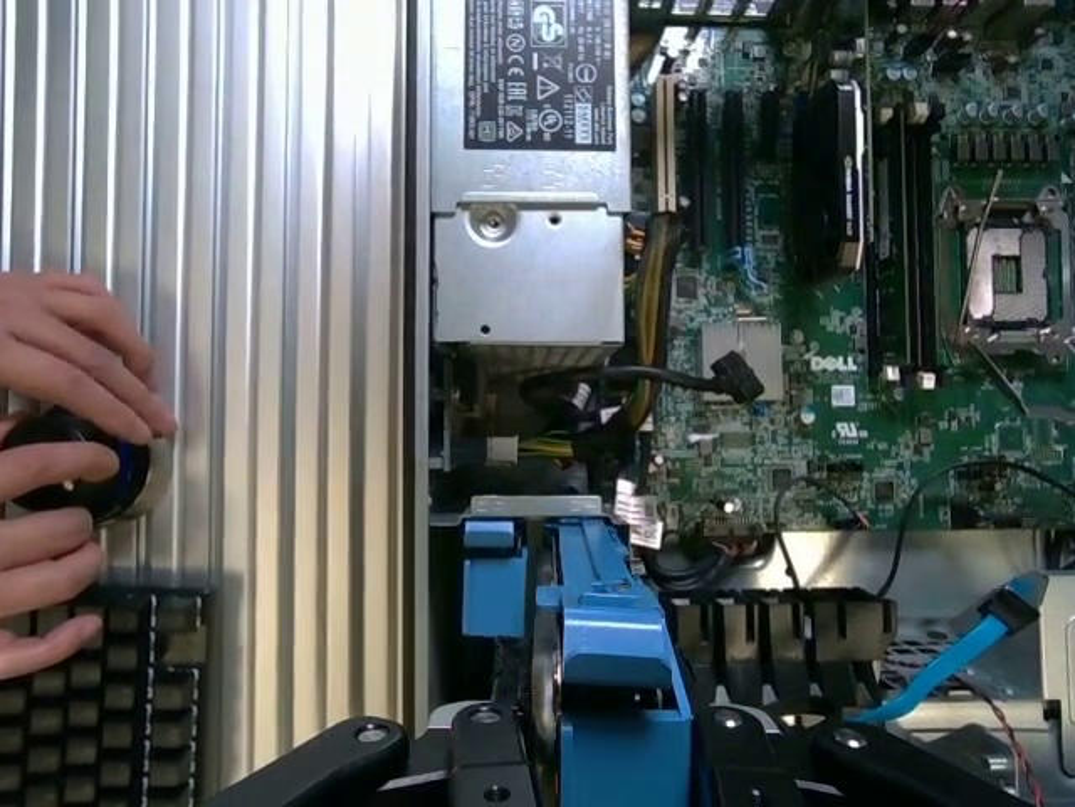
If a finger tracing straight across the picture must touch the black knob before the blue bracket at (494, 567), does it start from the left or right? left
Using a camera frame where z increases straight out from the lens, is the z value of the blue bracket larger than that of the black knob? no
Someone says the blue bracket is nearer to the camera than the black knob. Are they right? yes
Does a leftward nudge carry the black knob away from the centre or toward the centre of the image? away from the centre
